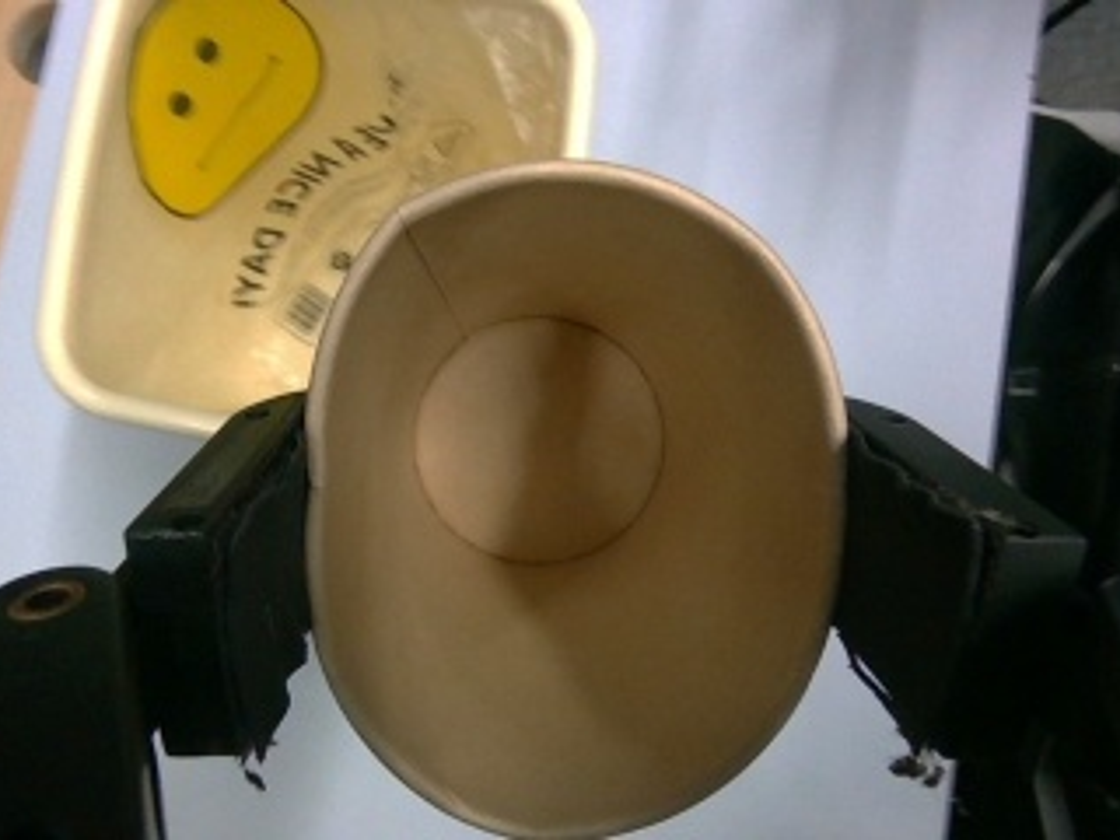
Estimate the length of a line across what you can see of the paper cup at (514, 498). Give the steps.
True span: about 6.3 cm
Edge pixels: (313, 498), (841, 498)
Apparent span = 841 - 313 = 528 px
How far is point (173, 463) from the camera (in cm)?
37.6
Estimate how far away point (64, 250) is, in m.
0.23
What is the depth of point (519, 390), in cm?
15.7
